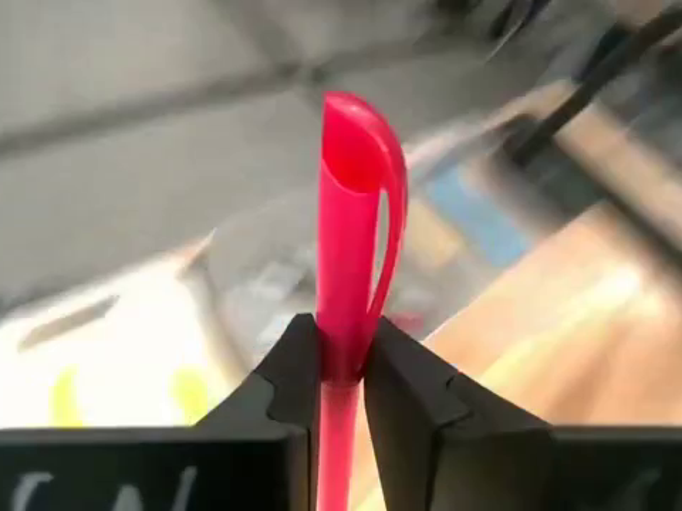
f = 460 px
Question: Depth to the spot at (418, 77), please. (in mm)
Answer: ~2301 mm.

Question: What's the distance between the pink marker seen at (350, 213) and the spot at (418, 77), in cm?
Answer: ~241.7 cm.

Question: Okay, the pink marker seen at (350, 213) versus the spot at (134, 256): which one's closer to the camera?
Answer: The pink marker seen at (350, 213).

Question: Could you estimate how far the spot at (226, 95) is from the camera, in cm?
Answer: ~173.2 cm.

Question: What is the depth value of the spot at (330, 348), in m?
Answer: ~0.092 m.

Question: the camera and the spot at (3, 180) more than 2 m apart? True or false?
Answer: False.

